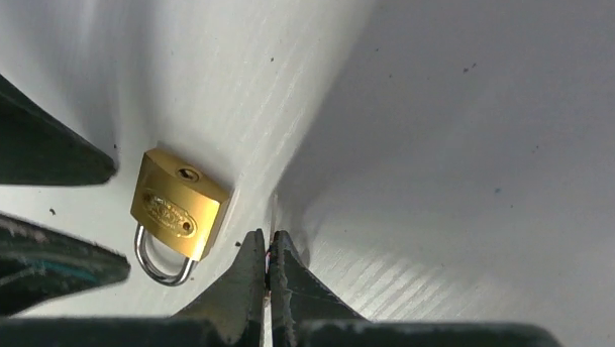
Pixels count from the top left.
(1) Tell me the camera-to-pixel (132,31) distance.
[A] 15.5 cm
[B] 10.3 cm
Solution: [A] 15.5 cm
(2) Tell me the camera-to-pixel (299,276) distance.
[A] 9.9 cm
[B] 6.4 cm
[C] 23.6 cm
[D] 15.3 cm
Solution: [A] 9.9 cm
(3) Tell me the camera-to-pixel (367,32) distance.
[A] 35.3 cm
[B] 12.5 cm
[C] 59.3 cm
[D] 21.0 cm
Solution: [B] 12.5 cm
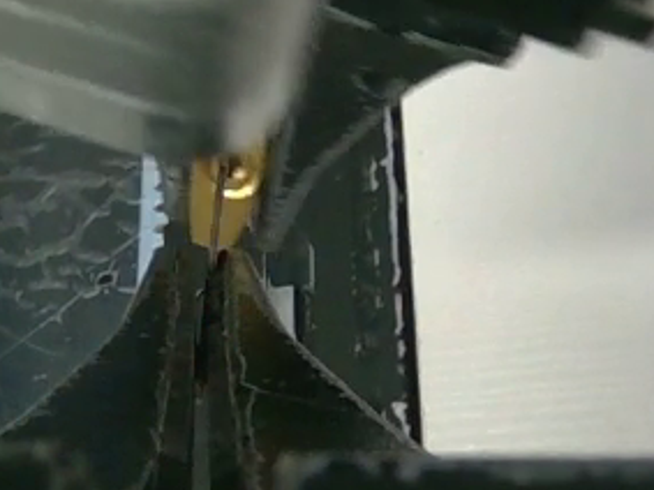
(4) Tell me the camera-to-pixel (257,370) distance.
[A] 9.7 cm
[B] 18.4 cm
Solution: [A] 9.7 cm
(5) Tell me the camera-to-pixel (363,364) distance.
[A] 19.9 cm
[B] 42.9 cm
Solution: [B] 42.9 cm
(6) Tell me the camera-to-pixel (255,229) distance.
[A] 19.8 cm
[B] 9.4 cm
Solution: [A] 19.8 cm
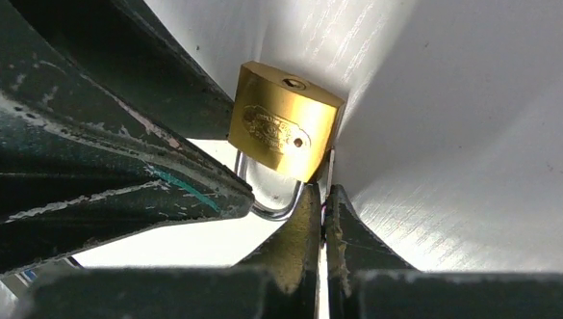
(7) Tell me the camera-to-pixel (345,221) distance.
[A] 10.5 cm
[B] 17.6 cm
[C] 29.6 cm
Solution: [A] 10.5 cm
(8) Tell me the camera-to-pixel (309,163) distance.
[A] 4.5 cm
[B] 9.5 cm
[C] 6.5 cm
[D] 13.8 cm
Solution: [D] 13.8 cm
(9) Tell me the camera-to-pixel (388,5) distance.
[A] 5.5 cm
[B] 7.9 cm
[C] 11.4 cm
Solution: [C] 11.4 cm
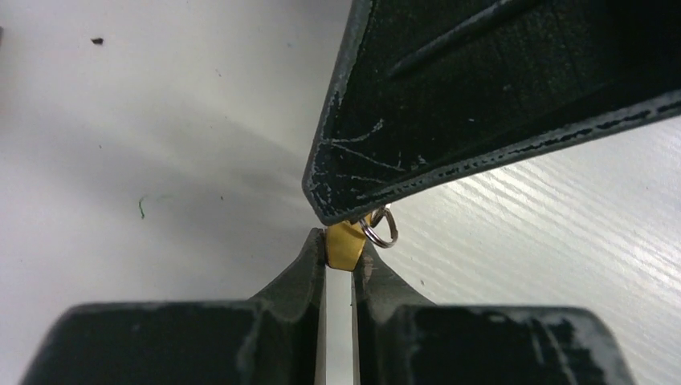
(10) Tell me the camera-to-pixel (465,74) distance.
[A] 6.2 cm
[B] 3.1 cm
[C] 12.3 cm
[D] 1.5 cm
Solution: [A] 6.2 cm
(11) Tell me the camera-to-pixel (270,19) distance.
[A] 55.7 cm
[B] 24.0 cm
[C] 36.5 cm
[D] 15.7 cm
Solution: [D] 15.7 cm
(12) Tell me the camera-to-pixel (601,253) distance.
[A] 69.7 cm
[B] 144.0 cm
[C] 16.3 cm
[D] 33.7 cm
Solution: [C] 16.3 cm
